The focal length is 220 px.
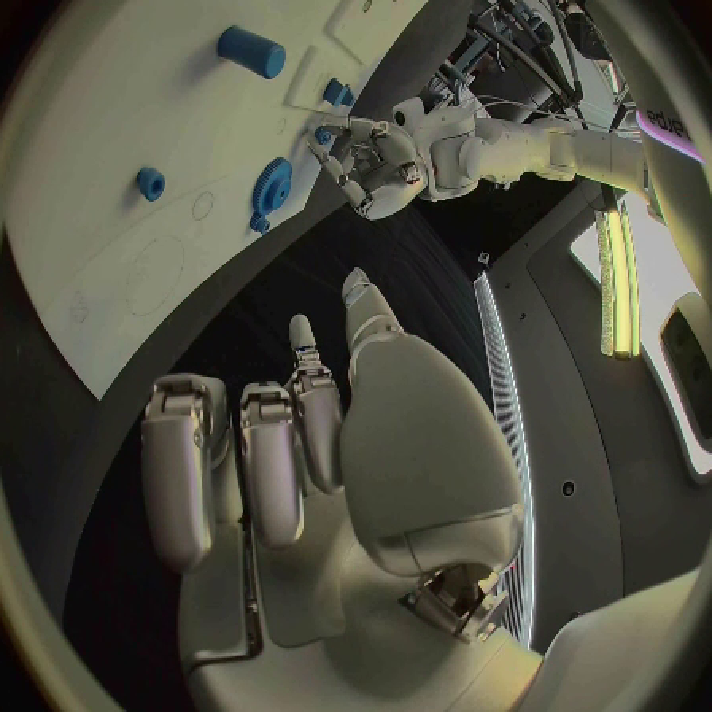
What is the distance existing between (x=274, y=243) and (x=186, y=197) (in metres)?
0.28

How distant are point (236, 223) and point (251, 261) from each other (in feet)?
0.46

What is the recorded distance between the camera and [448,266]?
7.057 ft

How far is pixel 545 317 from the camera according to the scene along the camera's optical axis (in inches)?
70.02

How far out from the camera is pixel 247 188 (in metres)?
0.19

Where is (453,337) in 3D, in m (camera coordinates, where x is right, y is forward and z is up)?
(0.783, 1.617, 0.119)

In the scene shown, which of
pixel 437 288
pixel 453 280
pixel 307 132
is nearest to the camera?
pixel 307 132

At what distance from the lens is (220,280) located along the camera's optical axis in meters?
0.28

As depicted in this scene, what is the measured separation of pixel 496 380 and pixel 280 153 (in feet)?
7.99

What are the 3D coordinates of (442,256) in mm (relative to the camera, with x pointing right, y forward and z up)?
(917, 2087, 850)

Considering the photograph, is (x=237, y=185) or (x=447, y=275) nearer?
(x=237, y=185)

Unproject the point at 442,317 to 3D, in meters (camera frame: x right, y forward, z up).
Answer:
(0.668, 1.572, 0.243)

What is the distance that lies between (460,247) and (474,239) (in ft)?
0.73

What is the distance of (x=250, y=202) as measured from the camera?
209 millimetres

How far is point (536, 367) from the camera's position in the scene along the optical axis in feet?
5.64

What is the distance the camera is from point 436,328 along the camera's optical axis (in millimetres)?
1435

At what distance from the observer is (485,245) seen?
2.44 meters

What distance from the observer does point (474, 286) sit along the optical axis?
2.71 meters

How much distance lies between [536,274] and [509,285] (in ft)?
1.23

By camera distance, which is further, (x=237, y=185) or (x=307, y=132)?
(x=307, y=132)

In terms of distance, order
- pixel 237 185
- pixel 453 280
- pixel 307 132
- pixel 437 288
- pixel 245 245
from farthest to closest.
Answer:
1. pixel 453 280
2. pixel 437 288
3. pixel 245 245
4. pixel 307 132
5. pixel 237 185

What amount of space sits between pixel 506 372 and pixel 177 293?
2.53 metres

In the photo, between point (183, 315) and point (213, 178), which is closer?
point (213, 178)
